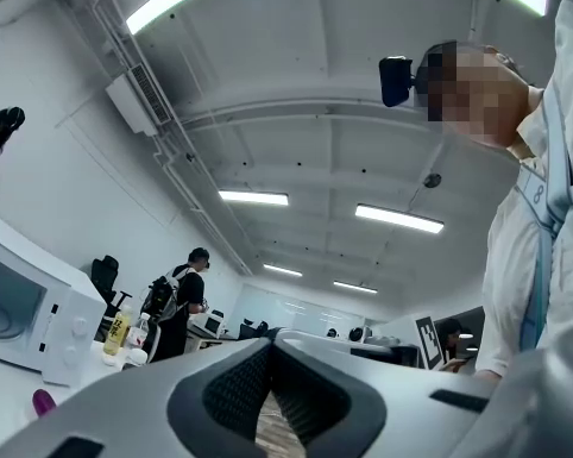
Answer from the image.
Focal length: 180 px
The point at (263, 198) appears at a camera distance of 264 cm.
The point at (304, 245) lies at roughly 520 cm from the camera.
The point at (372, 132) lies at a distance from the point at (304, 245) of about 357 cm.
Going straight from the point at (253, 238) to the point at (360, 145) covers 421 cm.
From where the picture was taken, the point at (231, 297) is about 560 cm away.
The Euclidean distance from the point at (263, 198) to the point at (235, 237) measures 278 cm.
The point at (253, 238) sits 571 cm from the camera.
